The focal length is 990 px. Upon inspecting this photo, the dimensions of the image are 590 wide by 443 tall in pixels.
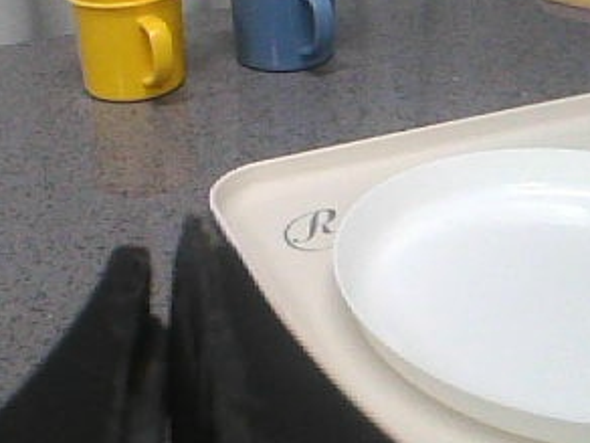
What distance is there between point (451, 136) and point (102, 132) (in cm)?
20.2

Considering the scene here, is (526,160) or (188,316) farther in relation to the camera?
(526,160)

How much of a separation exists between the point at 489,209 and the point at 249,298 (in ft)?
1.26

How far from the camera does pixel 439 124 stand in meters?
0.57

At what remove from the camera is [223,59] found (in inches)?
26.60

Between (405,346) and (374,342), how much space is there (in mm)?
14

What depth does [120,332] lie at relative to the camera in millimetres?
98

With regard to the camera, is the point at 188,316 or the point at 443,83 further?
the point at 443,83

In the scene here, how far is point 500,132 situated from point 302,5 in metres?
0.15

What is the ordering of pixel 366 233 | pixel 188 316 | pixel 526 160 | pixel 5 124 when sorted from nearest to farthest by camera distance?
pixel 188 316 → pixel 366 233 → pixel 526 160 → pixel 5 124

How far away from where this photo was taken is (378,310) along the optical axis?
0.41 m

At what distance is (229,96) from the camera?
62.0cm

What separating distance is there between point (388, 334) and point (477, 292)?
1.86 inches

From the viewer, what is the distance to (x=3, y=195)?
0.52 m

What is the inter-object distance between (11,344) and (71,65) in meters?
0.32

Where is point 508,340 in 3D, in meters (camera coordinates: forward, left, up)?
(0.397, -0.079, -0.044)

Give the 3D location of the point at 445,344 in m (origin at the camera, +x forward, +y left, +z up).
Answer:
(0.396, -0.056, -0.046)

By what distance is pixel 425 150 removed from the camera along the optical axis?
1.755ft

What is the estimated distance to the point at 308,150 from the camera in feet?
1.80

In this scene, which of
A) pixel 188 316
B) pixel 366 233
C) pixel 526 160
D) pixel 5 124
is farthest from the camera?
pixel 5 124

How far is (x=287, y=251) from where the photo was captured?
1.510 ft

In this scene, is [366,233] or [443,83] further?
[443,83]

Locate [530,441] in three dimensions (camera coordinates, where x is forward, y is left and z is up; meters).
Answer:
(0.356, -0.077, -0.072)
